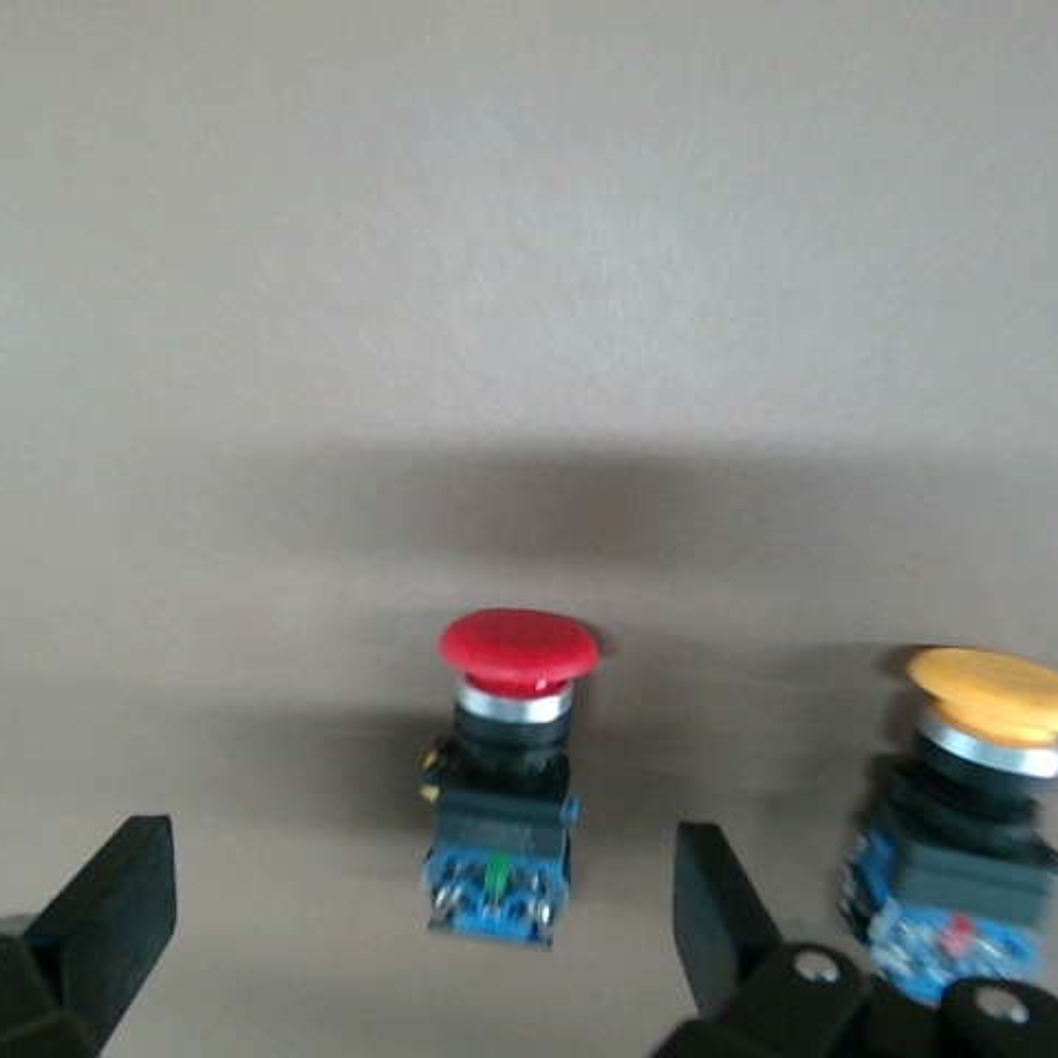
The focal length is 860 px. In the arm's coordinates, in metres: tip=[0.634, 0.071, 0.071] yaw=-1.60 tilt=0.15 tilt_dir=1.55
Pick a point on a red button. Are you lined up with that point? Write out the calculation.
Red button: at (510, 651)
Where the gripper would land: (468, 758)
Gap right in the picture ≈ 0.010 m
Gap up in the picture ≈ 0.026 m
Picture right, in the arm's axes = (cos(yaw), sin(yaw)) = (cos(-1.60), sin(-1.60)) = (-0.029, -1.000)
Picture up, in the arm's axes = (-sin(yaw), cos(yaw)) = (1.000, -0.029)
Move = gap right × picture right + gap up × picture up = 0.010 × (-0.029, -1.000) + 0.026 × (1.000, -0.029) = (0.026, -0.011) m
Goal = tip + move = (0.634, 0.071) + (0.026, -0.011) = (0.660, 0.060) m
Length of the move = √(0.026² + (-0.011)²) = 0.028 m
Lined up (within 0.02 m)? 0.028 ≥ 0.02, so no
